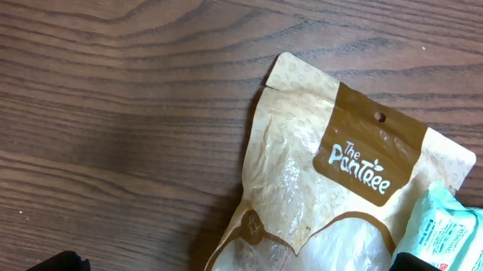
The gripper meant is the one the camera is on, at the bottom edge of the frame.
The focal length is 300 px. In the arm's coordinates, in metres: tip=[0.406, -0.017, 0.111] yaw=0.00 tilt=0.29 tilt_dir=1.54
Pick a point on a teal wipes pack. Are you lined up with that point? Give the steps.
Teal wipes pack: pixel (464, 240)
Where the gripper would land: (225, 184)
Error right in the picture ≈ 0.146 m
Error up in the picture ≈ -0.024 m
Picture right, in the arm's axes = (cos(yaw), sin(yaw)) = (cos(0.00), sin(0.00)) = (1.000, 0.000)
Picture up, in the arm's axes = (-sin(yaw), cos(yaw)) = (0.000, 1.000)
Move = error right * picture right + error up * picture up = 0.146 * (1.000, 0.000) + (-0.024) * (0.000, 1.000) = (0.146, -0.024) m
Target = tip + move = (0.406, -0.017) + (0.146, -0.024) = (0.552, -0.041) m
Distance to move = sqrt(0.146^2 + (-0.024)^2) = 0.148 m
Lined up (within 0.02 m)? 0.148 >= 0.02, so no
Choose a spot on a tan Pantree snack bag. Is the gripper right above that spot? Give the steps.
Tan Pantree snack bag: pixel (345, 161)
Where the gripper would land: (225, 184)
Error right in the picture ≈ 0.072 m
Error up in the picture ≈ 0.022 m
Picture right, in the arm's axes = (cos(yaw), sin(yaw)) = (cos(0.00), sin(0.00)) = (1.000, 0.000)
Picture up, in the arm's axes = (-sin(yaw), cos(yaw)) = (0.000, 1.000)
Move = error right * picture right + error up * picture up = 0.072 * (1.000, 0.000) + 0.022 * (0.000, 1.000) = (0.072, 0.022) m
Target = tip + move = (0.406, -0.017) + (0.072, 0.022) = (0.478, 0.005) m
Distance to move = sqrt(0.072^2 + 0.022^2) = 0.075 m
Lined up (within 0.02 m)? 0.075 >= 0.02, so no
